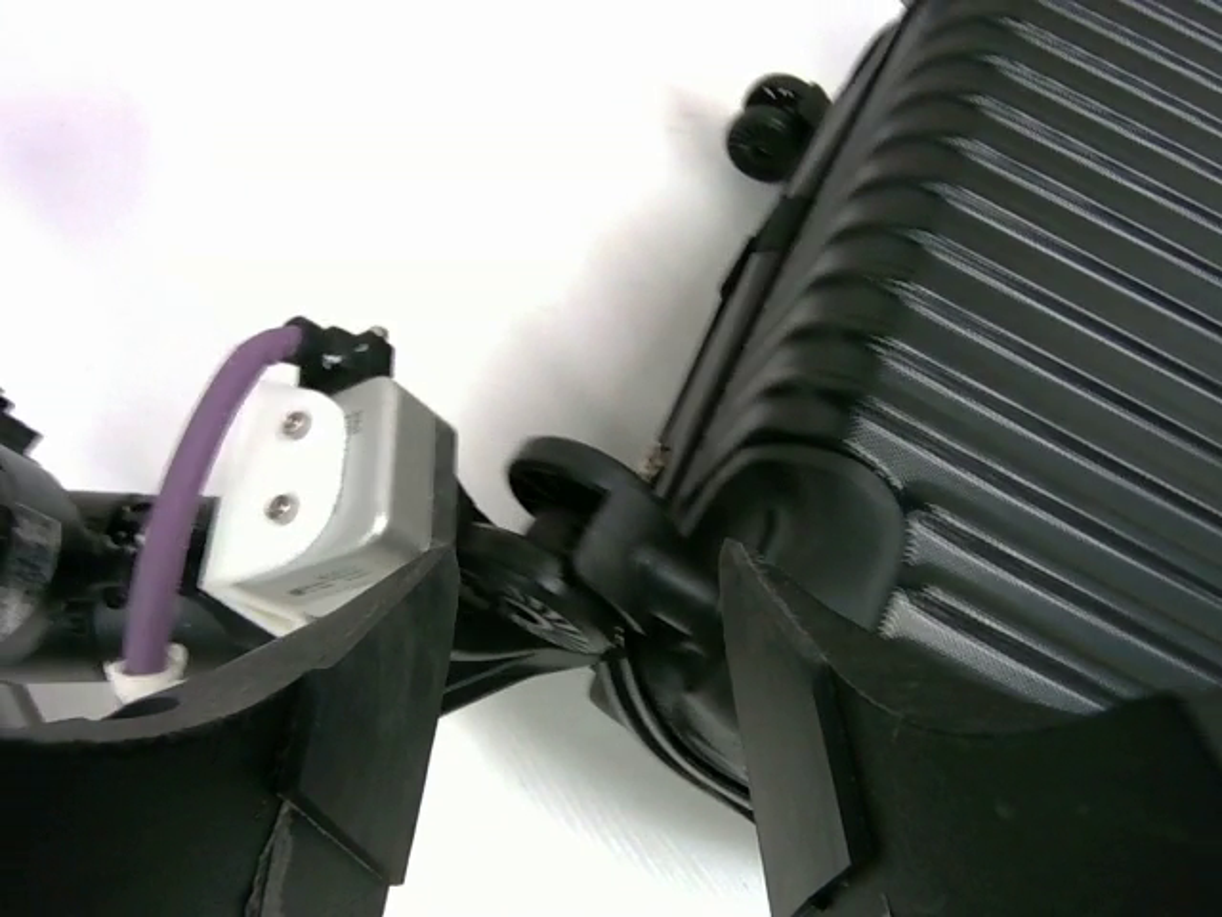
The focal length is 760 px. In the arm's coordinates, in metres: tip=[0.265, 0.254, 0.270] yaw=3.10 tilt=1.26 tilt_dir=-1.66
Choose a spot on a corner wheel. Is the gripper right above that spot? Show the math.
Corner wheel: pixel (640, 564)
Spot straight below the gripper: (533, 685)
Error right in the image ≈ 0.020 m
Error up in the image ≈ 0.014 m
Image right, in the arm's axes = (cos(yaw), sin(yaw)) = (cos(3.10), sin(3.10)) = (-0.999, 0.042)
Image up, in the arm's axes = (-sin(yaw), cos(yaw)) = (-0.042, -0.999)
Move = error right * image right + error up * image up = 0.020 * (-0.999, 0.042) + 0.014 * (-0.042, -0.999) = (-0.021, -0.013) m
Goal = tip + move = (0.265, 0.254) + (-0.021, -0.013) = (0.244, 0.241) m
Length of the move = sqrt((-0.021)^2 + (-0.013)^2) = 0.025 m
Lined up (within 0.02 m)? 0.025 >= 0.02, so no
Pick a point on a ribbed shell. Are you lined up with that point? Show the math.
Ribbed shell: pixel (1032, 325)
Spot straight below the gripper: (533, 685)
Error right in the image ≈ 0.142 m
Error up in the image ≈ 0.087 m
Image right, in the arm's axes = (cos(yaw), sin(yaw)) = (cos(3.10), sin(3.10)) = (-0.999, 0.042)
Image up, in the arm's axes = (-sin(yaw), cos(yaw)) = (-0.042, -0.999)
Move = error right * image right + error up * image up = 0.142 * (-0.999, 0.042) + 0.087 * (-0.042, -0.999) = (-0.146, -0.081) m
Goal = tip + move = (0.265, 0.254) + (-0.146, -0.081) = (0.119, 0.173) m
Length of the move = sqrt((-0.146)^2 + (-0.081)^2) = 0.167 m
Lined up (within 0.02 m)? 0.167 >= 0.02, so no
